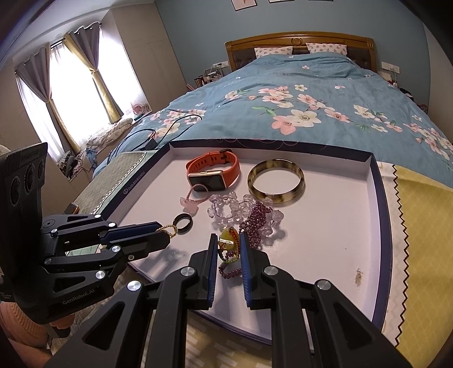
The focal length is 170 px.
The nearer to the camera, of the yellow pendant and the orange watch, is the yellow pendant.
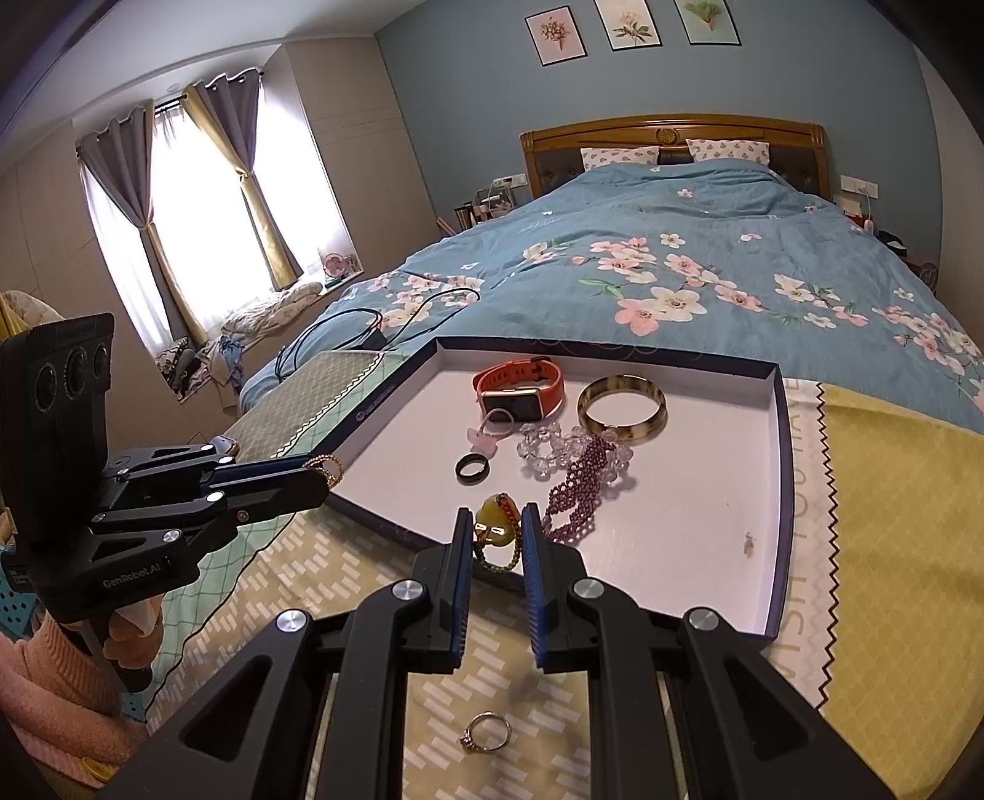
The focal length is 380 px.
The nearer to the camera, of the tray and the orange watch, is the tray.
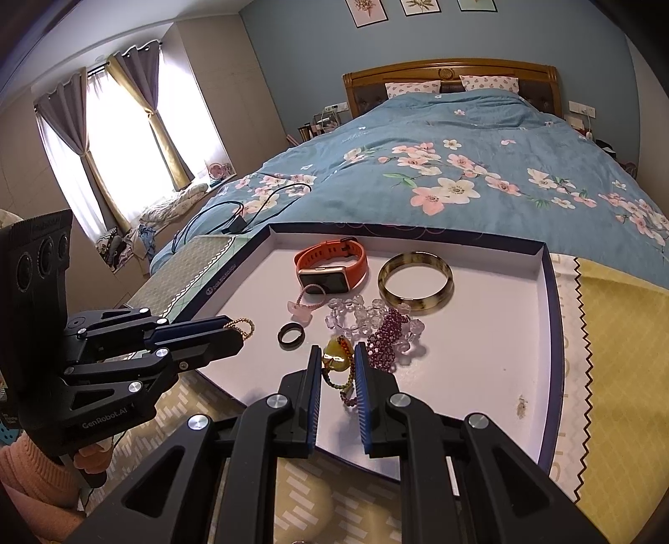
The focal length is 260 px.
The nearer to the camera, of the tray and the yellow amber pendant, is the yellow amber pendant.
